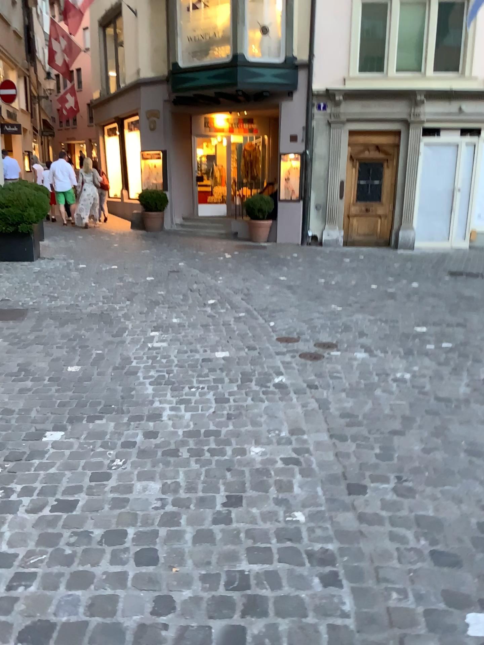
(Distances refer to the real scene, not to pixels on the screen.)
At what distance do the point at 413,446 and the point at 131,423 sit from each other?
4.90ft

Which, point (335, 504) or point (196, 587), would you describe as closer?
point (196, 587)

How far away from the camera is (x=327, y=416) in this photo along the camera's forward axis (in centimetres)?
307

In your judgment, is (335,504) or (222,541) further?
(335,504)

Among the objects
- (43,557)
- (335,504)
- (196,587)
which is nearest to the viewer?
(196,587)

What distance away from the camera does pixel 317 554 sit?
191 cm

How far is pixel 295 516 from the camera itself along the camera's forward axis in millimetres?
2119

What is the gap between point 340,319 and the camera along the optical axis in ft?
15.7

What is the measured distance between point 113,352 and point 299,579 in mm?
2674

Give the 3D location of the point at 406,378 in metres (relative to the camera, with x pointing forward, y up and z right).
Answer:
(3.59, -0.42, 1.11)

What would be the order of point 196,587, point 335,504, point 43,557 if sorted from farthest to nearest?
point 335,504 > point 43,557 > point 196,587

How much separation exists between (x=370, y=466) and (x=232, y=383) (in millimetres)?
1243

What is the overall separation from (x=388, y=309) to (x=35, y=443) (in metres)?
3.39

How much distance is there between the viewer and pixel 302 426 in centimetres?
294

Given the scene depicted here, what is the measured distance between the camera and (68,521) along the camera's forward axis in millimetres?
2061

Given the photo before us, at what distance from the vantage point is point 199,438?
2764 mm

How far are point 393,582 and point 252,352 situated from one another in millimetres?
2482

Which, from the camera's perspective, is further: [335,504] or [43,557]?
[335,504]

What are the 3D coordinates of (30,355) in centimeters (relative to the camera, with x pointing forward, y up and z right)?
(397, -30, -156)

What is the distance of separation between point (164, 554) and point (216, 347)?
245cm

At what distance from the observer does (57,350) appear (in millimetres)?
4117

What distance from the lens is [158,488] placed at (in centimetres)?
229

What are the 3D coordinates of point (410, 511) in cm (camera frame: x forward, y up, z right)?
(218, -80, 69)
